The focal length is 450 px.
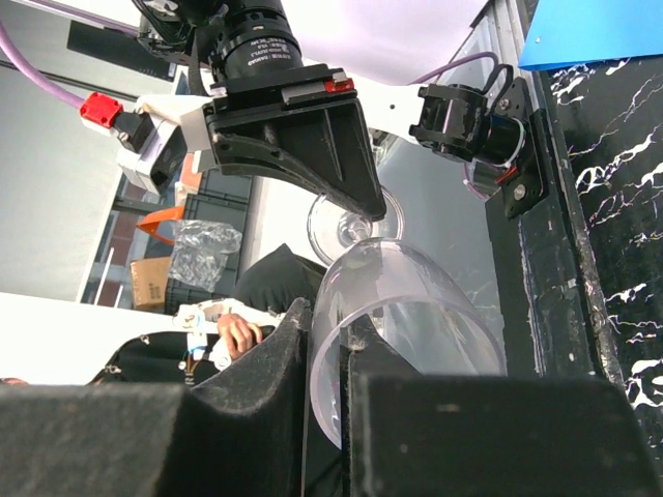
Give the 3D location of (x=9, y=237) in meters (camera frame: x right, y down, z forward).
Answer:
(-1.686, -0.056, 2.418)

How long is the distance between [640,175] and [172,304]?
90.22 inches

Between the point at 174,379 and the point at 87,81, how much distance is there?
108.96 inches

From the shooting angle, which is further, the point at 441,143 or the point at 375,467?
the point at 441,143

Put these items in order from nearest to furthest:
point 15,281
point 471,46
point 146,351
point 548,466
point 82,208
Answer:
point 548,466, point 471,46, point 146,351, point 15,281, point 82,208

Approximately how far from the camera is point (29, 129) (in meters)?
2.67

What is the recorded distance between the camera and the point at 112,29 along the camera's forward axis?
2.684ft

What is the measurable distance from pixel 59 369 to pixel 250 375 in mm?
2439

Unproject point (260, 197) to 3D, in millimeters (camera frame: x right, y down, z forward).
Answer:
(-415, -300, 2676)

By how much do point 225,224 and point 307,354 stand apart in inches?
95.15

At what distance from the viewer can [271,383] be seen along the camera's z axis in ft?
0.25

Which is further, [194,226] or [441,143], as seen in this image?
[194,226]

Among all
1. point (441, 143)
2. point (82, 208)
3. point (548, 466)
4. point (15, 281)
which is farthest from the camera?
point (82, 208)

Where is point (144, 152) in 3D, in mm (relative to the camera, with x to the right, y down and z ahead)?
(-117, -60, 286)

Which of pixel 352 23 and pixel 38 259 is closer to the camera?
pixel 352 23

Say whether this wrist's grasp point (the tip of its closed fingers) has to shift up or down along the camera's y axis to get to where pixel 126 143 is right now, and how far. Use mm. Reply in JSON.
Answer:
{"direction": "up", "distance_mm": 83}

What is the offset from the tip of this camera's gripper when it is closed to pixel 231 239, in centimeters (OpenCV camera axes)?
(-52.7, -6.5, 226.3)

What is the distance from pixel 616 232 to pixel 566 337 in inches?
4.59

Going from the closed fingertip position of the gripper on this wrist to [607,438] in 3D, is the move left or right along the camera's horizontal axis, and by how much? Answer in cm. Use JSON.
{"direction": "right", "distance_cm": 2.0}

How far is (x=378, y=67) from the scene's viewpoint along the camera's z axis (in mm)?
860

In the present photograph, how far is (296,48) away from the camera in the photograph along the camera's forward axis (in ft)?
1.05

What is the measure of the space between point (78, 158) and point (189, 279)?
1.08 meters

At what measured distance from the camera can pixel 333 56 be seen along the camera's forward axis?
0.84 m

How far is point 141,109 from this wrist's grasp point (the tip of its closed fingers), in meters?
0.21

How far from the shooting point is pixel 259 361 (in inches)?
3.55

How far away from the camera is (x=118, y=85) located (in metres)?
3.15

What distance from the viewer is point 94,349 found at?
85.74 inches
